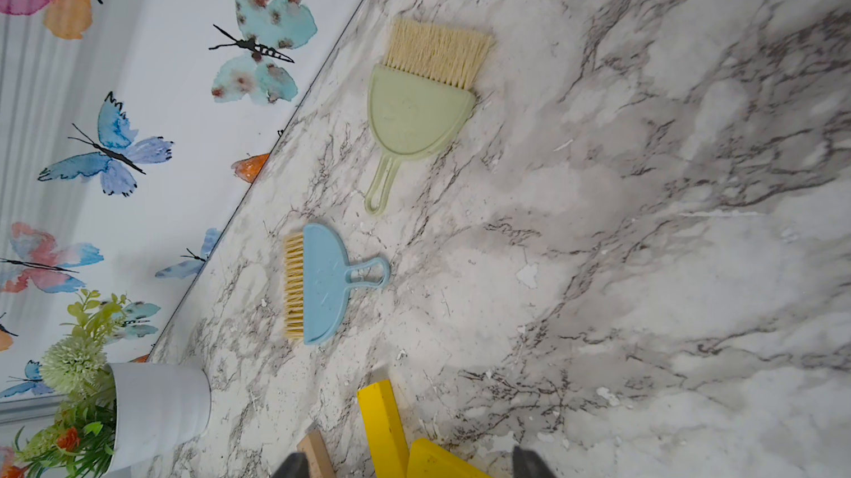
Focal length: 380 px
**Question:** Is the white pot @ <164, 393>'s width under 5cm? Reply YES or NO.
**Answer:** NO

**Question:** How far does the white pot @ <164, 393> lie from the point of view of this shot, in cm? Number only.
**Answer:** 49.1

